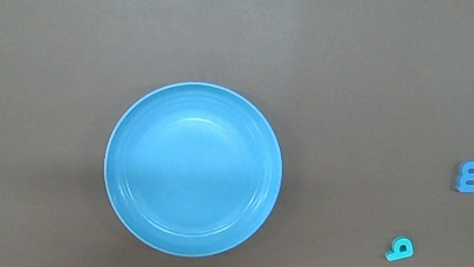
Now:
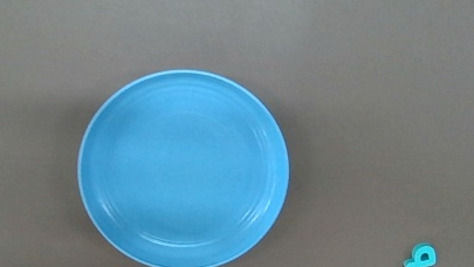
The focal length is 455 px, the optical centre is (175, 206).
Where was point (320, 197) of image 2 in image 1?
[309, 194]
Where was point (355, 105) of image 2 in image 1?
[337, 115]
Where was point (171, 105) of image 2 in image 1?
[183, 113]
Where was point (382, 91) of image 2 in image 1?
[359, 103]
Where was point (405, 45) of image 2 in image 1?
[376, 65]
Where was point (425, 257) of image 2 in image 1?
[403, 248]
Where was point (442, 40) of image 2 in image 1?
[407, 61]
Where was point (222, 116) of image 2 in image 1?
[226, 122]
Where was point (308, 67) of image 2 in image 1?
[297, 82]
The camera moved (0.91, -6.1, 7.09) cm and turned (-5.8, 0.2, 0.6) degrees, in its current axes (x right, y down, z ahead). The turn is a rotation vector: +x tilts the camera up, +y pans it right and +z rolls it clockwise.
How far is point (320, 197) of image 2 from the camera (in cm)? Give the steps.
Same point in image 1: (309, 194)
Lens distortion: small
With the camera's turn undone = (309, 194) rotated by (5.8, -0.2, -0.6) degrees = (308, 146)
Parallax in y = 146 - 197 = -51 px
Pixels from centre = 146 - 206 = -60 px
Depth = (focal length * move down - pixels from centre * move ahead) / parallax = (455 * (-6.1) - (-60) * 7.09) / (-51) = (-2775.5 - (-425.4)) / (-51) = -2350.1 / (-51) = 46.1 cm
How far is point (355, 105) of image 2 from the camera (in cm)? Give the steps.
Same point in image 1: (337, 115)
Lens distortion: small
With the camera's turn undone = (337, 115) rotated by (5.8, -0.2, -0.6) degrees = (338, 64)
Parallax in y = 64 - 105 = -41 px
Pixels from centre = 64 - 206 = -142 px
Depth = (focal length * move down - pixels from centre * move ahead) / parallax = (455 * (-6.1) - (-142) * 7.09) / (-41) = (-2775.5 - (-1006.78)) / (-41) = -1768.72 / (-41) = 43.1 cm
